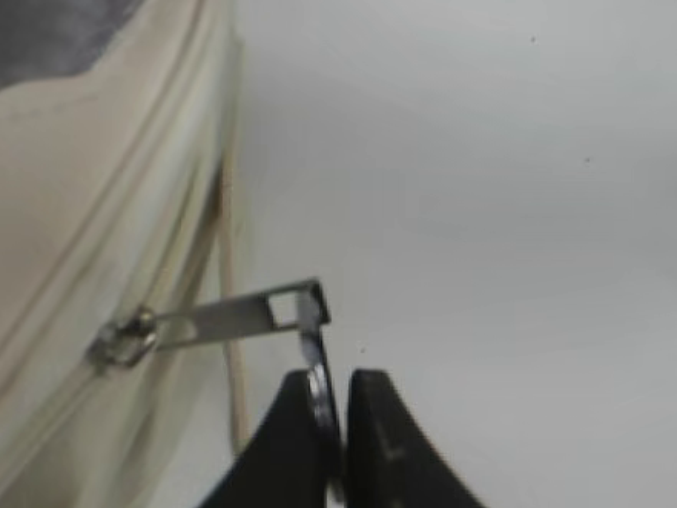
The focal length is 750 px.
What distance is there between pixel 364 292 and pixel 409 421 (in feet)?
0.555

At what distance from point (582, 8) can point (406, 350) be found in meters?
0.153

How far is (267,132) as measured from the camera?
287mm

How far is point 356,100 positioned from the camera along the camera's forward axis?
0.290m

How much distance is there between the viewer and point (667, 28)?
0.970 ft

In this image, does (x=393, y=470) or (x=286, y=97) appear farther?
(x=286, y=97)

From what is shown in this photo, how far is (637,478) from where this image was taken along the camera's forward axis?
0.834 ft

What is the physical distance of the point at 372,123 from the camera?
0.287 metres

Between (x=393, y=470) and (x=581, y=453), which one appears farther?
(x=581, y=453)

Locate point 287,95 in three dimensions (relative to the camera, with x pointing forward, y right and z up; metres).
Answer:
(0.291, -0.020, 0.062)

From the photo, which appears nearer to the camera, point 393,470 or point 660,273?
point 393,470

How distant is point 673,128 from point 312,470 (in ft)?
0.807

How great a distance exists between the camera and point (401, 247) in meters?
0.275

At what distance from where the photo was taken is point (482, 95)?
289mm

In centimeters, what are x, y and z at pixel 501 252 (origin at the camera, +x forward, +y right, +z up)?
(27.4, 5.9, 0.1)

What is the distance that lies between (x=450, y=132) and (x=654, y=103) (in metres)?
0.078

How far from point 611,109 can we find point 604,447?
0.123 metres

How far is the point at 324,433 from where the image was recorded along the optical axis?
100 mm

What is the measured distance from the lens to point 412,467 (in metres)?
0.089

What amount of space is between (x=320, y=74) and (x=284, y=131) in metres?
0.028

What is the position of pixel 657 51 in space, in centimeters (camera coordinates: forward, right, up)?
(29.3, 12.3, 7.8)
